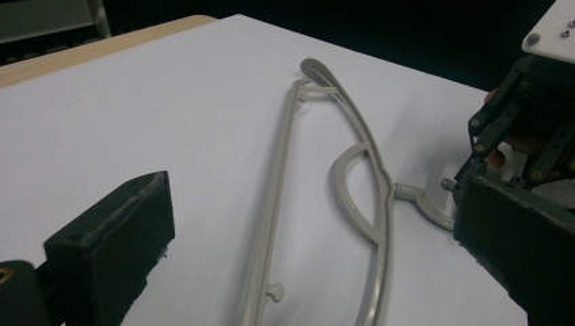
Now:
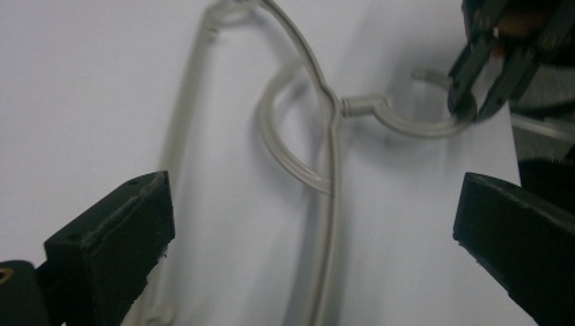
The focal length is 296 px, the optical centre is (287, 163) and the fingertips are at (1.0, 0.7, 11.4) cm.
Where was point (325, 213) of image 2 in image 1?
[382, 261]
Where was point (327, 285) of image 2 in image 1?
[383, 307]
